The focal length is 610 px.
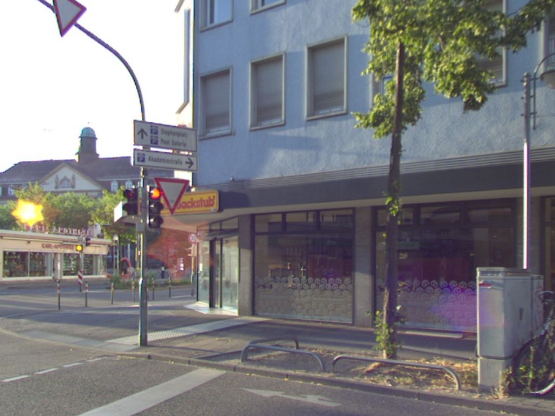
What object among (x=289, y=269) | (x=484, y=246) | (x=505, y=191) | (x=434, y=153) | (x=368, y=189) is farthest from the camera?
(x=289, y=269)

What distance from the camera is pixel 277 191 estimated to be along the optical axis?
1347 centimetres

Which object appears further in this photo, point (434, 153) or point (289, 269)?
point (289, 269)

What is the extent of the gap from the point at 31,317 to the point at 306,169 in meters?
10.2

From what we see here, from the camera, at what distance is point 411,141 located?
1358 cm

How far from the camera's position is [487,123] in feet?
41.4

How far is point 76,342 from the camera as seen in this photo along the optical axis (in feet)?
41.1

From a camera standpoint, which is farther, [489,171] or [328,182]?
[328,182]

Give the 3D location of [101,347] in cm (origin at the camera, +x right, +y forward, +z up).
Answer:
(-349, 1181, -270)

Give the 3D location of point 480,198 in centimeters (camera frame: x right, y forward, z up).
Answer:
(383, 1189, 17)

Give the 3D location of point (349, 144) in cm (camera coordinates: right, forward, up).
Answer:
(166, 1451, 144)

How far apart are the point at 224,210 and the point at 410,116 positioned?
5293mm

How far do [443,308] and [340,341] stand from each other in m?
2.36

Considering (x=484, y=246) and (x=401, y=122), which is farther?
(x=484, y=246)

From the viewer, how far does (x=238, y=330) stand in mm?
14021

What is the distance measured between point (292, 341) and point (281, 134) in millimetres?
5654

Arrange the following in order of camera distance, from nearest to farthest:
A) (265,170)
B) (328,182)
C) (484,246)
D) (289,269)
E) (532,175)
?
(532,175) < (328,182) < (265,170) < (484,246) < (289,269)

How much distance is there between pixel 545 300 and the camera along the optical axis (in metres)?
7.42

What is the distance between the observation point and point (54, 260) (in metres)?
52.6

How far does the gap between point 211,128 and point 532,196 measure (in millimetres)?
9119

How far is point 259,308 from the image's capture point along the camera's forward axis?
15865mm

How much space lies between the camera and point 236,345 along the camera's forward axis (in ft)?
38.9

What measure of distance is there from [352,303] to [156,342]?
4.67 m
